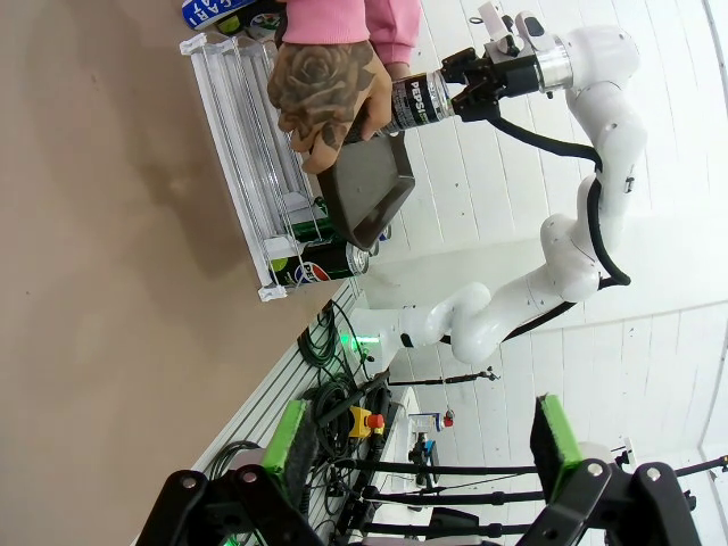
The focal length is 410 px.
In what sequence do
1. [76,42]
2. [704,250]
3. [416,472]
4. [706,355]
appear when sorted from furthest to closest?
[706,355]
[704,250]
[416,472]
[76,42]

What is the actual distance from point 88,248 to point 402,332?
86.5 centimetres

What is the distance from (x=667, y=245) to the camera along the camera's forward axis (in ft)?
5.553

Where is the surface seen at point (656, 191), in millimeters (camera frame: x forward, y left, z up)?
(1619, -1439, 416)

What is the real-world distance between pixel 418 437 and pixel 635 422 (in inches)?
69.15

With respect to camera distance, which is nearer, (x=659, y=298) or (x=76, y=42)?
(x=76, y=42)

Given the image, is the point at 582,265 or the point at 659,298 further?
the point at 659,298

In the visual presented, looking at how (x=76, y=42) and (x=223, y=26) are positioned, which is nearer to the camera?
(x=76, y=42)

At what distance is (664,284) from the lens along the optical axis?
1.763m

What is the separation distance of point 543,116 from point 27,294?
197.9 cm

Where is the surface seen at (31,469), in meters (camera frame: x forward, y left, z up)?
(0.229, 0.271, -0.157)

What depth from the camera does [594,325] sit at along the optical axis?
1984 mm

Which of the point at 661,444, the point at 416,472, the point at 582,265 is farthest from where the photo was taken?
the point at 661,444

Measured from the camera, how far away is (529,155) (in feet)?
5.828

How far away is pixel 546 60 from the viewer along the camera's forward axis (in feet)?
1.587

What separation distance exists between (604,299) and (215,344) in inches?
80.51

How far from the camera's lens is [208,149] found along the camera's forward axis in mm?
495

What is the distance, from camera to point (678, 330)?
1.816 meters

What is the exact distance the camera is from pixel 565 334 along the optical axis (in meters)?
2.057

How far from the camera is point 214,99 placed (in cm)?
50.3

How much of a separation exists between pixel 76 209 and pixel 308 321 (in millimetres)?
436

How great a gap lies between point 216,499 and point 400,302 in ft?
7.255

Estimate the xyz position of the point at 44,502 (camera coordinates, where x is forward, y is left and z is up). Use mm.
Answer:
(231, 266, -189)
